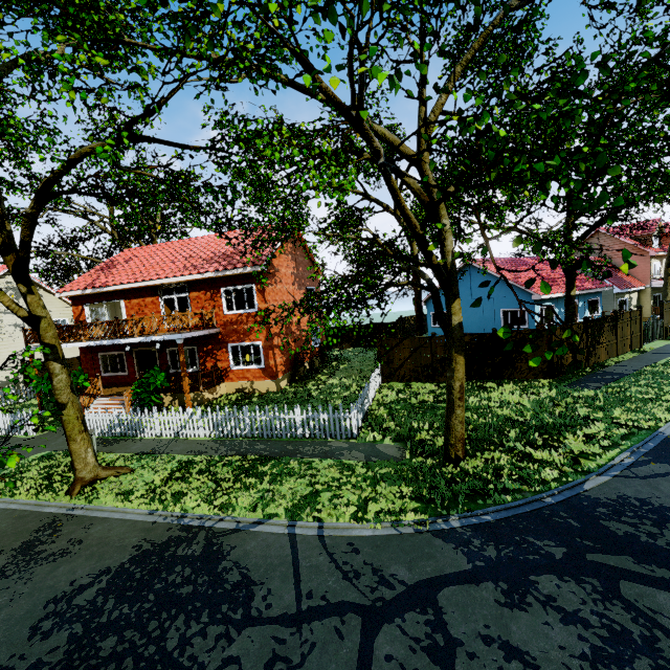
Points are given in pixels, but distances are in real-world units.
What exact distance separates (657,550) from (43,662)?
32.0 feet

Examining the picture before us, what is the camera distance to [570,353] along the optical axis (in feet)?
54.0

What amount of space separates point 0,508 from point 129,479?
323cm

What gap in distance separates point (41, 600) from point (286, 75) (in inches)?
455

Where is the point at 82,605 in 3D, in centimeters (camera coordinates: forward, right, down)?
(571, -431, 462)

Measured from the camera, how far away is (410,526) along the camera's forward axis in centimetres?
690

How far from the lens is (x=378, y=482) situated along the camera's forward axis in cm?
853

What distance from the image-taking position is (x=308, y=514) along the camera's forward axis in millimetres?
7586

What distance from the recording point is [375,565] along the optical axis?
596 centimetres

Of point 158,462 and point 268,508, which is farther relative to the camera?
point 158,462

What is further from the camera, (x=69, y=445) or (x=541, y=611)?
(x=69, y=445)

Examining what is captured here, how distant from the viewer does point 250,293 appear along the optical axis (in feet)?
58.0

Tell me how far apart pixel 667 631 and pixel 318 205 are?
818 centimetres

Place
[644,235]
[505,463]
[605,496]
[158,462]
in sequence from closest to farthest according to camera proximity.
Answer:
[605,496] < [505,463] < [158,462] < [644,235]

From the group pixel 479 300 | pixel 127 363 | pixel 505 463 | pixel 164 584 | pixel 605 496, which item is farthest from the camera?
pixel 127 363

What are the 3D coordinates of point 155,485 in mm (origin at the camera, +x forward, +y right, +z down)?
(9539, -5112, 4278)

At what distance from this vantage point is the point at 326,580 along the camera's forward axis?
575cm

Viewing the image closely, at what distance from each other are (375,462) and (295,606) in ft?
15.6

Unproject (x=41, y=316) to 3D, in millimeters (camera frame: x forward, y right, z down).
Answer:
(9438, -8273, -516)

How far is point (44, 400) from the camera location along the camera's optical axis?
1662cm

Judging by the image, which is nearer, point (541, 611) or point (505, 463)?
point (541, 611)

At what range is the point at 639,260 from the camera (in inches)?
1250

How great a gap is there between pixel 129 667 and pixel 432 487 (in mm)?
6434
